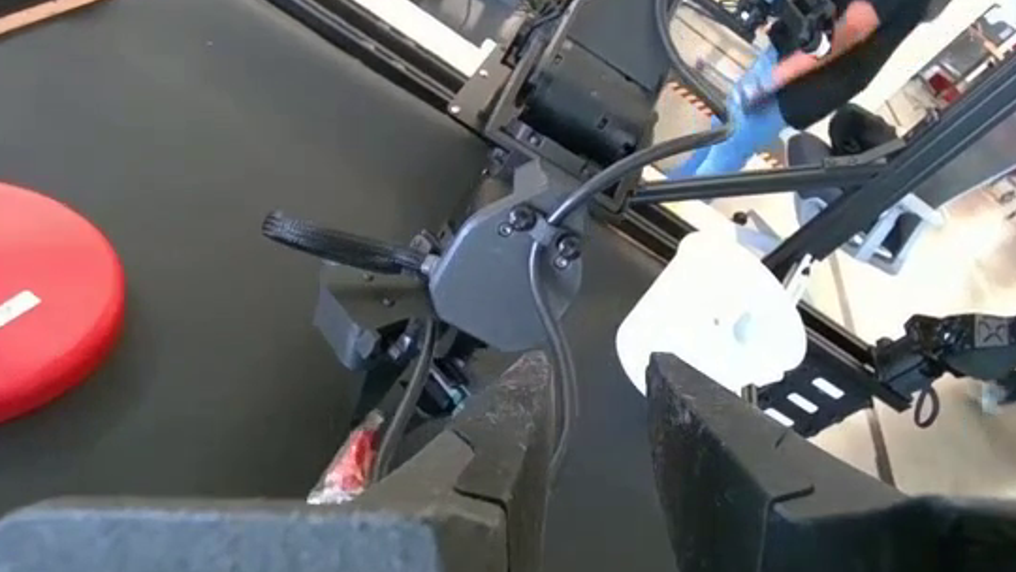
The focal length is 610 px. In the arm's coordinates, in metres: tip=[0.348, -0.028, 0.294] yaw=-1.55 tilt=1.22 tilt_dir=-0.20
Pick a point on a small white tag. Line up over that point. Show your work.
Small white tag: at (12, 311)
Where the gripper would land: below the picture
Gap right in the picture ≈ -0.182 m
Gap up in the picture ≈ 0.150 m
Picture right, in the arm's axes = (cos(yaw), sin(yaw)) = (cos(-1.55), sin(-1.55)) = (0.021, -1.000)
Picture up, in the arm's axes = (-sin(yaw), cos(yaw)) = (1.000, 0.021)
Move = gap right × picture right + gap up × picture up = -0.182 × (0.021, -1.000) + 0.150 × (1.000, 0.021) = (0.146, 0.185) m
New position = tip + move = (0.348, -0.028) + (0.146, 0.185) = (0.494, 0.157) m
Length of the move = √(0.146² + 0.185²) = 0.236 m
Lined up before the move (within 0.02 m)? 0.236 ≥ 0.02, so no
